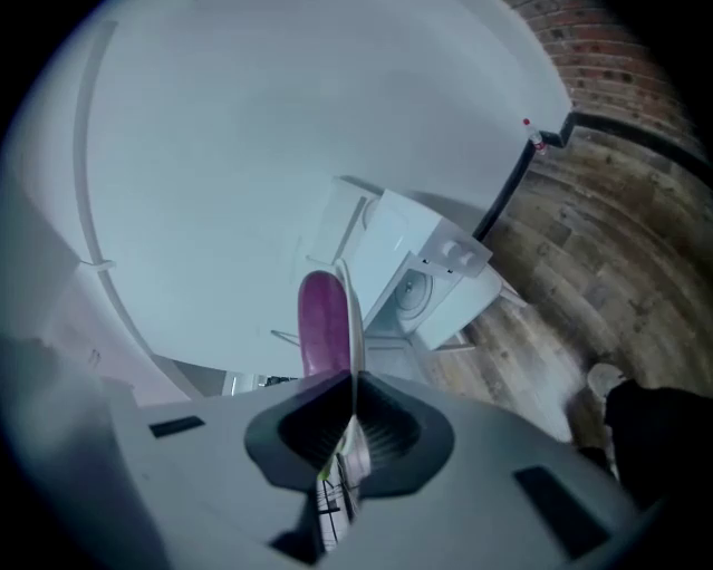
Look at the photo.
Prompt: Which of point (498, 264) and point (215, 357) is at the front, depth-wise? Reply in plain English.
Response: Between point (498, 264) and point (215, 357), the lens is nearest to point (498, 264).

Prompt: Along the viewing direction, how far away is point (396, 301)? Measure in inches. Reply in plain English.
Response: From where the picture was taken, point (396, 301) is about 26.5 inches away.

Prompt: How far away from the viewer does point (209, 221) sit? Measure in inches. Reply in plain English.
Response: Along the camera's viewing axis, point (209, 221) is 19.6 inches out.

